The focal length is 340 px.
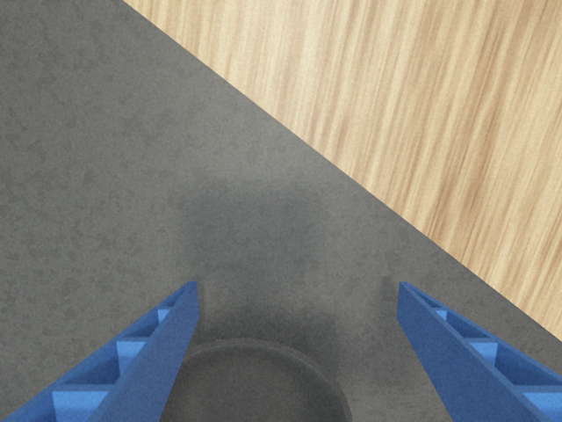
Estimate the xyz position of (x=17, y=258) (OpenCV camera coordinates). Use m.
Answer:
(-0.130, 0.023, 0.167)

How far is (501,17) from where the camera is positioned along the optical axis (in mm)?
143

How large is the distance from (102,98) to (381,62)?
0.404ft

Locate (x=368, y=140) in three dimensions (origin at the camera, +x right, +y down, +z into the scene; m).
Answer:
(0.040, -0.032, 0.155)

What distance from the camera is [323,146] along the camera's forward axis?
156 millimetres

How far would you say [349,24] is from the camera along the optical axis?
144 millimetres

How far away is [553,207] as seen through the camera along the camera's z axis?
0.536 ft

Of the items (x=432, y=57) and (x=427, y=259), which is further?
(x=427, y=259)

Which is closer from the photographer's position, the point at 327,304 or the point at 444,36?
the point at 444,36

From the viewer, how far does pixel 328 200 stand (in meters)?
0.161

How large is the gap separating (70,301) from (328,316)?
0.433 ft

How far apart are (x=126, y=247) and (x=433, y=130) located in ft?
0.508

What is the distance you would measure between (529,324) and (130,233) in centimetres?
20.9

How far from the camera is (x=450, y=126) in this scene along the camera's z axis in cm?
15.4

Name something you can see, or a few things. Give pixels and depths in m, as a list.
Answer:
- bowl (253,385): 0.181 m

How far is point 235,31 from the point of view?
14.4 cm

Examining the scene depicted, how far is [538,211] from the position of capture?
164 millimetres
